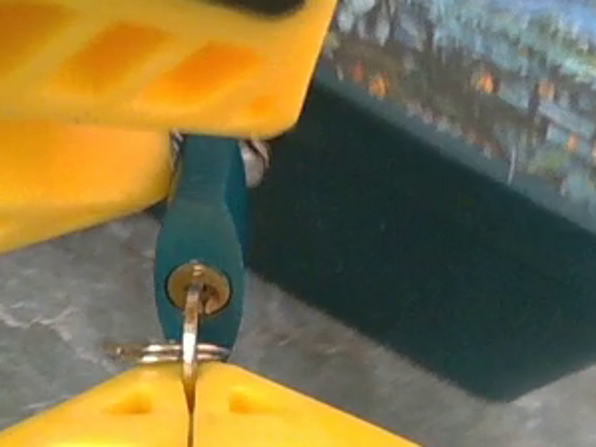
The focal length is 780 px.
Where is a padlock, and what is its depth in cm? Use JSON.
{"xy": [204, 220], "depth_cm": 10.5}
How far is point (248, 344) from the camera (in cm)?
16.7
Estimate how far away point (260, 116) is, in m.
0.079
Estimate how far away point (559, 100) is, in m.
0.118
